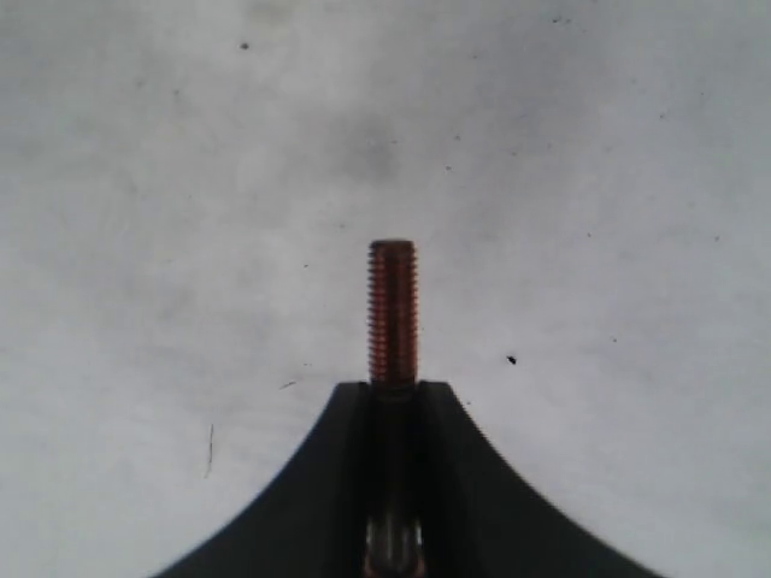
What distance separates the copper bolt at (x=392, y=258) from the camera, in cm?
roughly 11.1 centimetres

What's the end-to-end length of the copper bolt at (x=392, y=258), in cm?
roughly 2.7 centimetres

